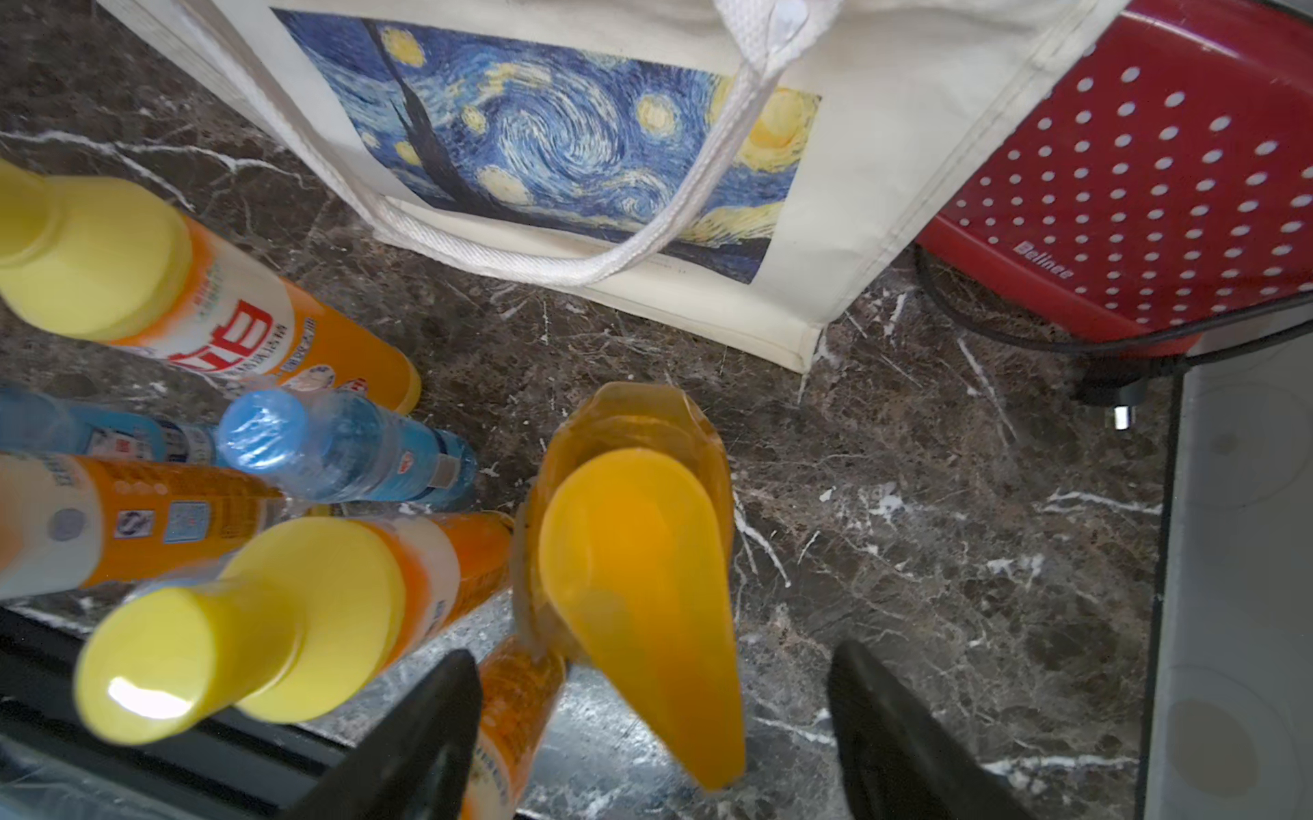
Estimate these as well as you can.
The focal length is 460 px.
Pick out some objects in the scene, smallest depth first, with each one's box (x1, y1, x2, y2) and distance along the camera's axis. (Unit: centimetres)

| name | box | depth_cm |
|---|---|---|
| orange bottle yellow cap | [74, 517, 406, 744] | 12.2 |
| small blue bottle | [216, 390, 477, 509] | 18.5 |
| white tote bag | [101, 0, 1124, 371] | 21.0 |
| orange pump bottle | [460, 636, 568, 820] | 22.6 |

